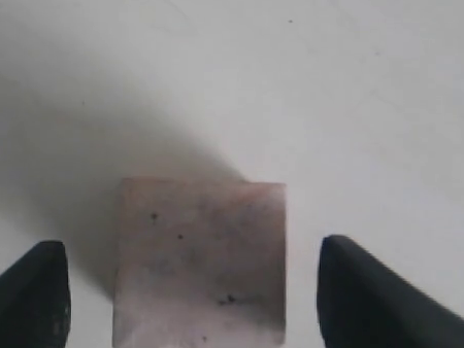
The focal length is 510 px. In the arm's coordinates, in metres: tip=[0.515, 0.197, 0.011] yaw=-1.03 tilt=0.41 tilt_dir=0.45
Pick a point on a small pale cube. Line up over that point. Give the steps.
Small pale cube: pixel (201, 278)
Where the gripper would land: (193, 277)
Gap right in the picture: about 0.002 m
Gap up in the picture: about 0.000 m
Picture right, in the arm's axes = (cos(yaw), sin(yaw)) = (cos(-1.03), sin(-1.03)) = (0.515, -0.857)
Picture up, in the arm's axes = (-sin(yaw), cos(yaw)) = (0.857, 0.515)
Move = gap right * picture right + gap up * picture up = 0.002 * (0.515, -0.857) + 0.000 * (0.857, 0.515) = (0.001, -0.002) m
Target = tip + move = (0.515, 0.197) + (0.001, -0.002) = (0.516, 0.195) m
Distance to move = sqrt(0.001^2 + (-0.002)^2) = 0.002 m
Lined up before the move (within 0.02 m)? 0.002 < 0.02, so yes
